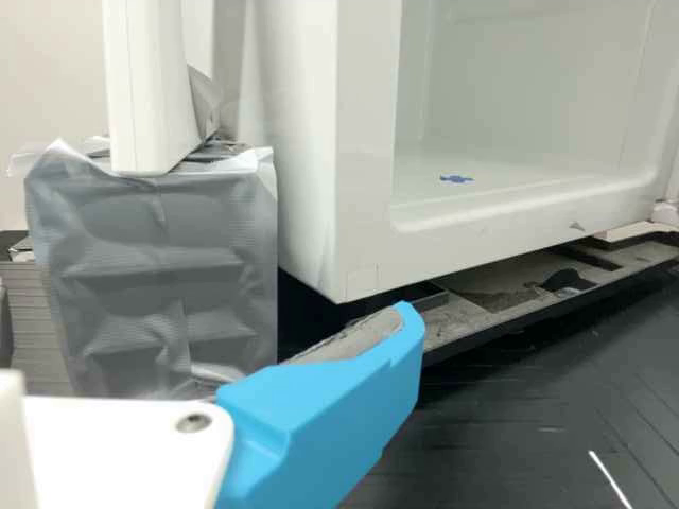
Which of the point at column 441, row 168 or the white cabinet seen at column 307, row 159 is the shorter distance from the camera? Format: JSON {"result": "white cabinet seen at column 307, row 159"}
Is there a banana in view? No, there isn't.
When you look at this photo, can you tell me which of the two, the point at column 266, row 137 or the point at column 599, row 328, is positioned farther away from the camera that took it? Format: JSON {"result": "point at column 599, row 328"}
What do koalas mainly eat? Koalas mainly eat eucalyptus leaves.
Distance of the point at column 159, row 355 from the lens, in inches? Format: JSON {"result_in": 8.6}
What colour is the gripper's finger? The gripper's finger is mostly bright blue.
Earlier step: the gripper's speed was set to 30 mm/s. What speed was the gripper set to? The gripper was set to 30 mm/s.
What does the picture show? A gripper with a blue finger is near an open white compartment, beside a block wrapped in grey material, above a dark floor.
